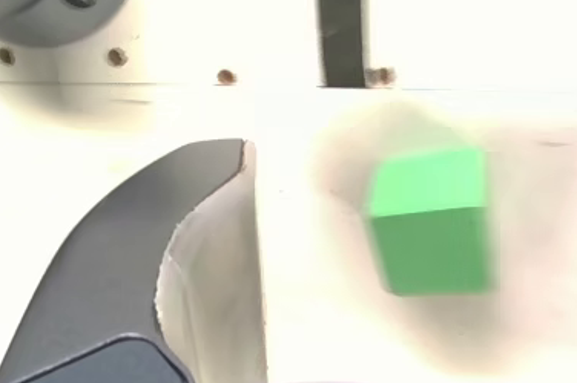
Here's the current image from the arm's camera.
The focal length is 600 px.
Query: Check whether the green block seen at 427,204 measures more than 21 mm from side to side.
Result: Yes
